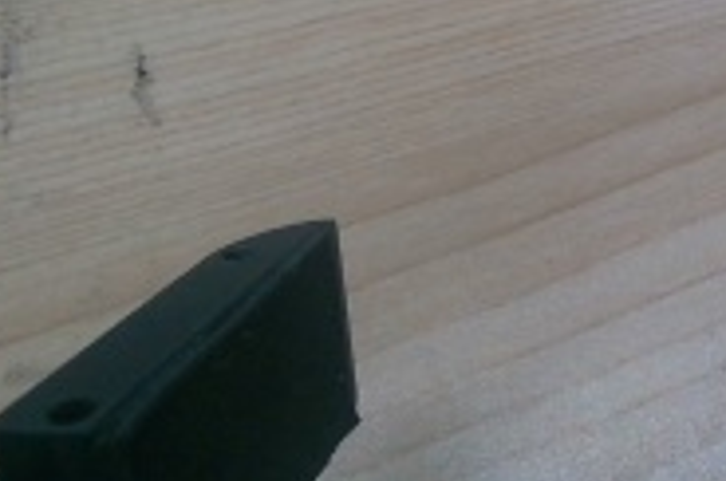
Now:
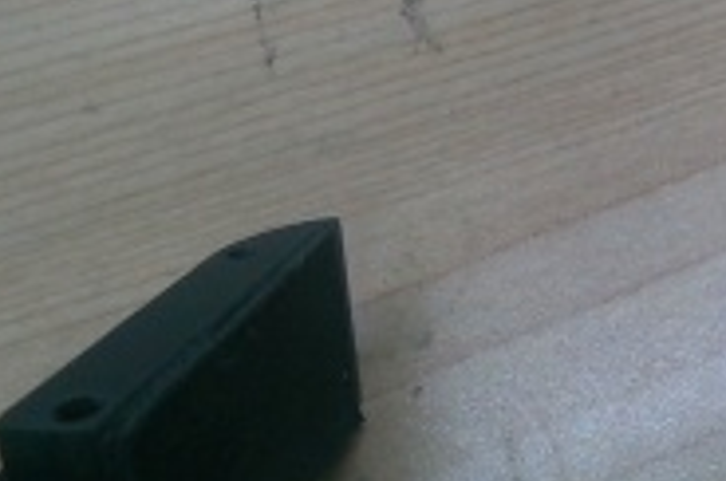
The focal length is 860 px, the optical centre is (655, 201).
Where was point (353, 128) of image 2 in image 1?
[68, 186]
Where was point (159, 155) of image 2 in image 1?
out of view
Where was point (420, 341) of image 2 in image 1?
hidden
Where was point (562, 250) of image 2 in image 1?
hidden
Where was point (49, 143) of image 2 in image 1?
out of view
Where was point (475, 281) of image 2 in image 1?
hidden
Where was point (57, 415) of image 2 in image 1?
on the gripper
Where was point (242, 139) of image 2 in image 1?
out of view
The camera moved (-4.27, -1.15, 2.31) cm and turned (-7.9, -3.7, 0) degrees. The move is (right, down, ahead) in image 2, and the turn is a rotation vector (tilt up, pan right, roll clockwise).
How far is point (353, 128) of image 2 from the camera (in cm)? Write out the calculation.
Same point in image 1: (68, 186)
Lens distortion: small
Without the rotation = (68, 186) rotated by (7.9, 3.7, 0) degrees = (140, 69)
Parallax in x = 140 - 353 = -213 px
Pixels from centre = 140 - 655 = -515 px
Depth = (focal length · move right - pixels from centre · move ahead) / parallax = (860 · (-4.27) - (-515) · 2.31) / (-213) = (-3672.2 - (-1189.65)) / (-213) = -2482.55 / (-213) = 11.7 cm
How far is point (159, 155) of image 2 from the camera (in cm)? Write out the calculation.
Same point in image 1: out of view, so can't triangulate
Depth by eye ≈ 11.2 cm
